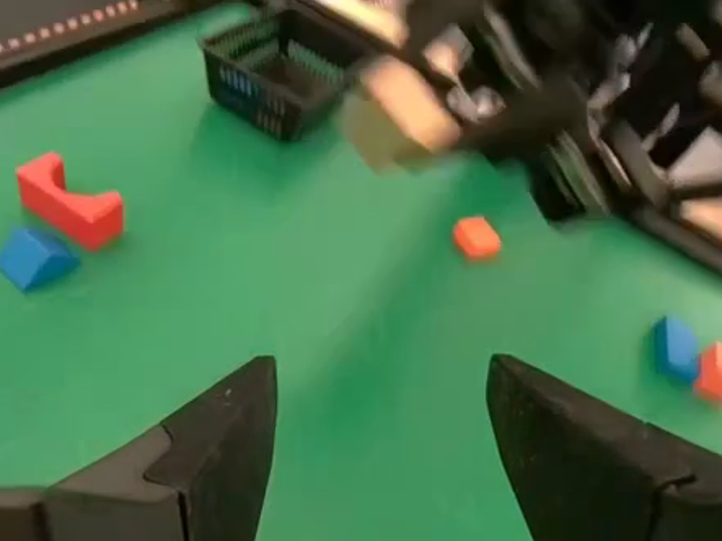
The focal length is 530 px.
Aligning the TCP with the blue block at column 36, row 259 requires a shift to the left.
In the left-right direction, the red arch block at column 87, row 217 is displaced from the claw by 161 mm to the left.
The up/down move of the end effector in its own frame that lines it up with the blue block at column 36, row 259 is 30 mm down.
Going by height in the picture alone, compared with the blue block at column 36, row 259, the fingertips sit lower.
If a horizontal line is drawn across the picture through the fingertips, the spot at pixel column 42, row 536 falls below it.
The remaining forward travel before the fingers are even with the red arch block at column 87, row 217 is 222 mm.
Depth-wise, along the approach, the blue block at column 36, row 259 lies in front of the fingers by 201 mm.
